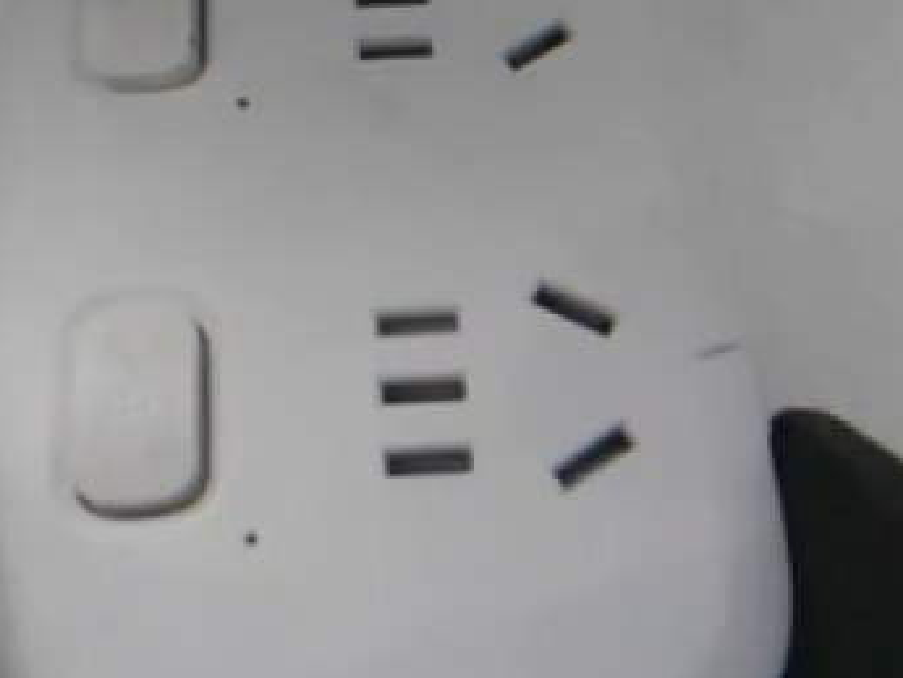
- Which side of the switches, right or left, should a spoon go if it must sit between the switches and the power strip in the picture?
- right
- Trimming the image upward from its lower edge, which of the switches or the power strip is the first to be trimmed off?
- the power strip
- Suppose the robot picks up the power strip, then the switches. Which way does its hand move between the picks, right or left?
- left
